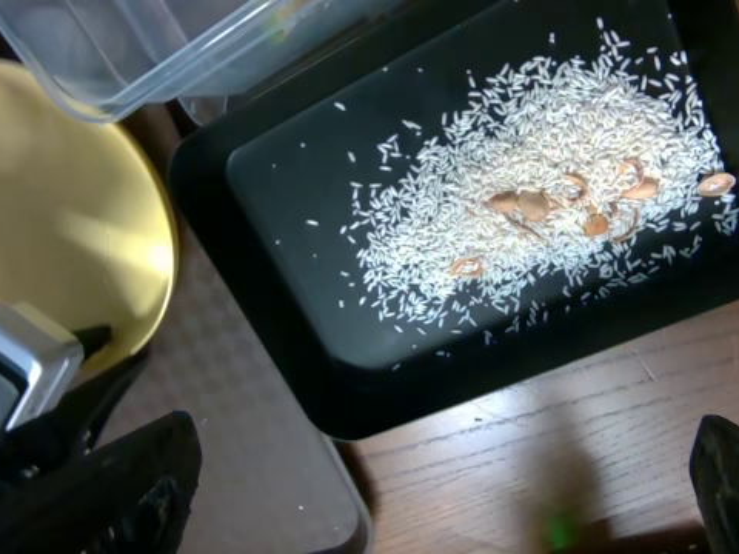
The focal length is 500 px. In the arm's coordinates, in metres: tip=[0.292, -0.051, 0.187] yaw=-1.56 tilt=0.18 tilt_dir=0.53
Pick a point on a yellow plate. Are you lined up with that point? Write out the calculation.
Yellow plate: at (62, 214)
Where the gripper would land: (472, 245)
Gap right in the picture ≈ -0.252 m
Gap up in the picture ≈ 0.013 m
Picture right, in the arm's axes = (cos(yaw), sin(yaw)) = (cos(-1.56), sin(-1.56)) = (0.011, -1.000)
Picture up, in the arm's axes = (-sin(yaw), cos(yaw)) = (1.000, 0.011)
Move = gap right × picture right + gap up × picture up = -0.252 × (0.011, -1.000) + 0.013 × (1.000, 0.011) = (0.010, 0.252) m
Target = tip + move = (0.292, -0.051) + (0.010, 0.252) = (0.302, 0.201) m
Distance to move = √(0.010² + 0.252²) = 0.252 m
Lined up (within 0.02 m)? 0.252 ≥ 0.02, so no
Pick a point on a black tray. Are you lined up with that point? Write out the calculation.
Black tray: at (370, 382)
Where the gripper would land: (472, 245)
Gap right in the picture ≈ -0.063 m
Gap up in the picture ≈ -0.091 m
Picture right, in the arm's axes = (cos(yaw), sin(yaw)) = (cos(-1.56), sin(-1.56)) = (0.011, -1.000)
Picture up, in the arm's axes = (-sin(yaw), cos(yaw)) = (1.000, 0.011)
Move = gap right × picture right + gap up × picture up = -0.063 × (0.011, -1.000) + (-0.091) × (1.000, 0.011) = (-0.092, 0.062) m
Target = tip + move = (0.292, -0.051) + (-0.092, 0.062) = (0.200, 0.011) m
Distance to move = √((-0.092)² + 0.062²) = 0.111 m
Lined up (within 0.02 m)? 0.111 ≥ 0.02, so no
